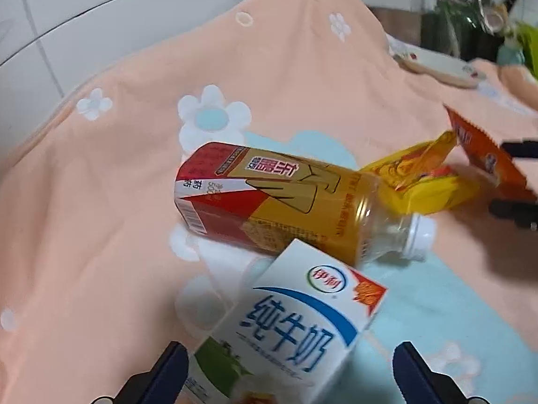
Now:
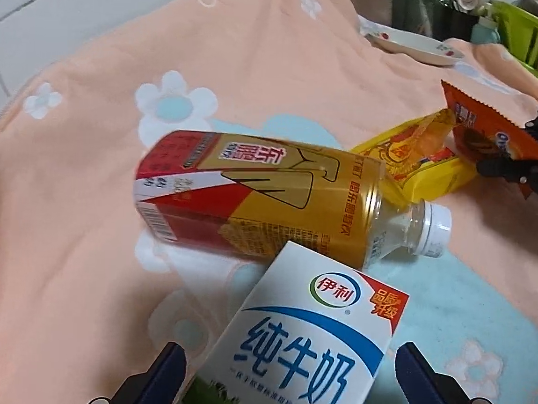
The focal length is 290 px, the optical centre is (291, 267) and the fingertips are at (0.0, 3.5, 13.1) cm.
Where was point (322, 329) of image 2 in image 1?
[312, 309]
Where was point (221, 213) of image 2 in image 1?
[243, 213]
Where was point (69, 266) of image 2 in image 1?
[109, 248]
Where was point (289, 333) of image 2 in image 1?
[286, 309]
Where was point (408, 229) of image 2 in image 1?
[399, 235]
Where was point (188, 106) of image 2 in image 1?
[224, 117]
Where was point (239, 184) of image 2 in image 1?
[259, 190]
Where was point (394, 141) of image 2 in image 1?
[404, 159]
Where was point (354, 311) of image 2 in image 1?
[340, 296]
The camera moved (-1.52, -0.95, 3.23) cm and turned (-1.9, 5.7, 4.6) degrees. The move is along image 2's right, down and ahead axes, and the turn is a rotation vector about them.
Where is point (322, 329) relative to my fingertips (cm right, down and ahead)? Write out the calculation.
In image 1: (312, 309)
Lens distortion: small
With the camera's turn undone = (312, 309) rotated by (1.9, -5.7, -4.6) degrees = (286, 298)
Parallax in x = 286 − 322 = -36 px
Pixels from centre = 286 − 291 = -5 px
Depth = (focal length × move right − pixels from centre × move ahead) ÷ parallax = (290 × (-1.52) − (-5) × 3.23) ÷ (-36) = (-440.8 − (-16.15)) ÷ (-36) = -424.65 ÷ (-36) = 11.8 cm
Right of the camera = (x − centre x) × depth ÷ focal length = (322 − 291) × 11.8 ÷ 290 = 1.3 cm
Down from the camera = (y − centre y) × depth ÷ focal length = (329 − 267) × 11.8 ÷ 290 = 2.5 cm
Offset = (right, down, depth) − fingertips = (1.3, 2.5, 11.8) − (0.0, 3.5, 13.1) = (1.3, -1.0, -1.3) cm
If I closed now, would that point be between the fingertips? maybe
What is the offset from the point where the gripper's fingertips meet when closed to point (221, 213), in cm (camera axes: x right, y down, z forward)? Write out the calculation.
In image 1: (243, 213)
Lens distortion: small
With the camera's turn undone = (243, 213) rotated by (1.9, -5.7, -4.6) degrees = (208, 207)
Parallax in x = 208 − 221 = -13 px
Pixels from centre = 208 − 291 = -83 px
Depth = (focal length × move right − pixels from centre × move ahead) ÷ parallax = (290 × (-1.52) − (-83) × 3.23) ÷ (-13) = (-440.8 − (-268.09)) ÷ (-13) = -172.71 ÷ (-13) = 13.3 cm
Right of the camera ≈ -3.3 cm
Down from the camera ≈ -2.6 cm
Offset = (right, down, depth) − fingertips = (-3.3, -2.6, 13.3) − (0.0, 3.5, 13.1) = (-3.3, -6.1, 0.2) cm
If I closed now, would that point be between the fingertips? no
